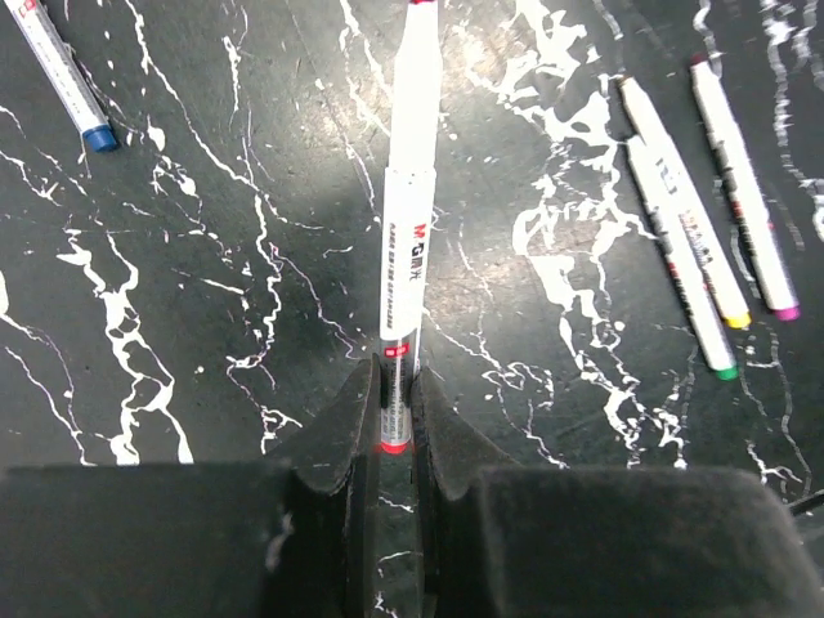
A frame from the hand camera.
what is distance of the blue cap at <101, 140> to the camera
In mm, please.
195 millimeters

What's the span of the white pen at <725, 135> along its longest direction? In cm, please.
13.0 centimeters

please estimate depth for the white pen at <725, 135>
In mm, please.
216 millimeters

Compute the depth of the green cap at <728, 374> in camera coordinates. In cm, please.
24.5 centimeters

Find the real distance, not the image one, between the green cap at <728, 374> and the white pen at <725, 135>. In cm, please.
11.2 centimeters

